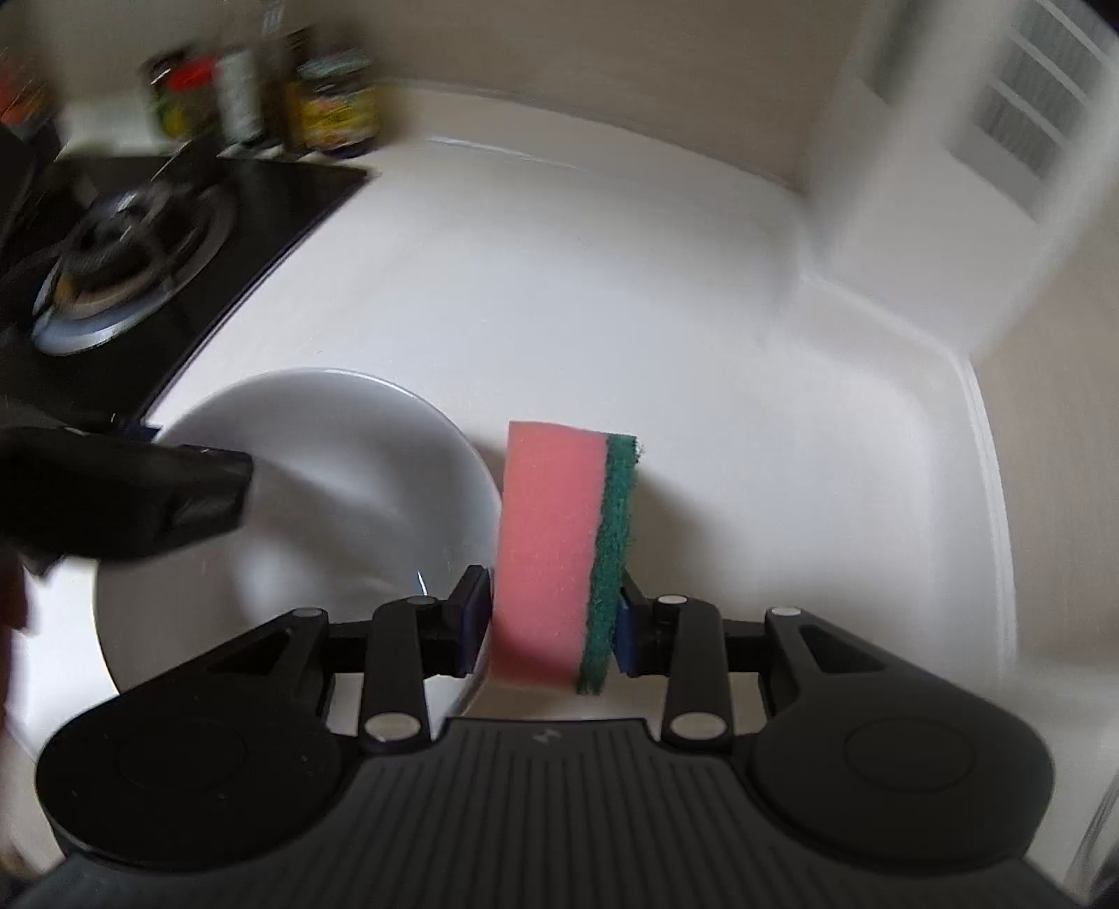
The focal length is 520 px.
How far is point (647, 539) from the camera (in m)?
0.253
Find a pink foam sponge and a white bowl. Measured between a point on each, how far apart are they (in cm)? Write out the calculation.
Pink foam sponge: at (568, 481), depth ≈ 11.1 cm
White bowl: at (375, 503), depth ≈ 22.4 cm
Offset across the image ≈ 8.3 cm
Depth offset = 22.4 - 11.1 = 11.3 cm
Total distance = √(offset across the image² + depth offset²) = √(8.3² + 11.3²) = 14.0 cm
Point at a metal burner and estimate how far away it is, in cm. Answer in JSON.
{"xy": [138, 247], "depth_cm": 27.2}
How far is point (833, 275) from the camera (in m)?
0.294
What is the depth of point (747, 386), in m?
0.316
